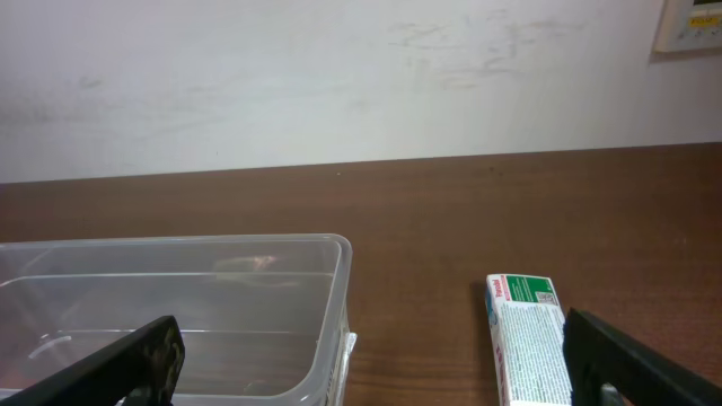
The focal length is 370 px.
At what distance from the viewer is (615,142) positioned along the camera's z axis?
22.49 inches

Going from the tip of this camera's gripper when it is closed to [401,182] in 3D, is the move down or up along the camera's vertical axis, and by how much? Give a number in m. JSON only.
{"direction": "up", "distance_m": 0.064}

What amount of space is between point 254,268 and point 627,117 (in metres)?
0.587

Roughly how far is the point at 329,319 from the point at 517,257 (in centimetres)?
25.3

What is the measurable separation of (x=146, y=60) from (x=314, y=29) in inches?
11.08

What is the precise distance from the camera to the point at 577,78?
20.94 inches

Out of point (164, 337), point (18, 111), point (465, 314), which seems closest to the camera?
point (164, 337)

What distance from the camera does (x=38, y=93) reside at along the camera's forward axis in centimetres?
63.2

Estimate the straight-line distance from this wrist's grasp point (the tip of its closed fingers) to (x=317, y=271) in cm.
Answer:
18.8

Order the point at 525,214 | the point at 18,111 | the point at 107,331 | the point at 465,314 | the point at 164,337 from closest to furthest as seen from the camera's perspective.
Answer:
the point at 164,337
the point at 465,314
the point at 107,331
the point at 525,214
the point at 18,111

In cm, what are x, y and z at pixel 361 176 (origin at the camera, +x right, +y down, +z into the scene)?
(0.6, -4.0, 58.5)

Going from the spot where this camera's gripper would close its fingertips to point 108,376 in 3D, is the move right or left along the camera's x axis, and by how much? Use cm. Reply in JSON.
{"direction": "left", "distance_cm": 4.6}

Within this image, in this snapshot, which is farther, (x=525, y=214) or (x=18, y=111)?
(x=18, y=111)

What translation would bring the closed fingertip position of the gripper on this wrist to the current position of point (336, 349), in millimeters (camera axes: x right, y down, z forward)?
(-11, 46, 106)

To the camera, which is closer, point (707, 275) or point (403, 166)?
point (707, 275)

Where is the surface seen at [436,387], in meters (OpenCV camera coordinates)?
(0.057, 0.134, 0.263)

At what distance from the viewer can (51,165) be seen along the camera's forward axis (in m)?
0.702

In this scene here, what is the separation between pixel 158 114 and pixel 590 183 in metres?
0.685

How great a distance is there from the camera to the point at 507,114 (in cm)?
57.0

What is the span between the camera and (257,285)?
295 mm

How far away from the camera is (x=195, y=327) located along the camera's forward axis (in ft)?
1.076

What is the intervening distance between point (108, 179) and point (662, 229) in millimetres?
857

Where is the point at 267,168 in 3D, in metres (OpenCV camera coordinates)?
(-0.160, -0.059, 0.655)

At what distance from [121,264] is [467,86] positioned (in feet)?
1.637

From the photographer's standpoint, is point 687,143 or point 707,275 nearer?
point 707,275

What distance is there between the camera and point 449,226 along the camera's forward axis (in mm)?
439

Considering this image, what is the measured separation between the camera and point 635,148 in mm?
569
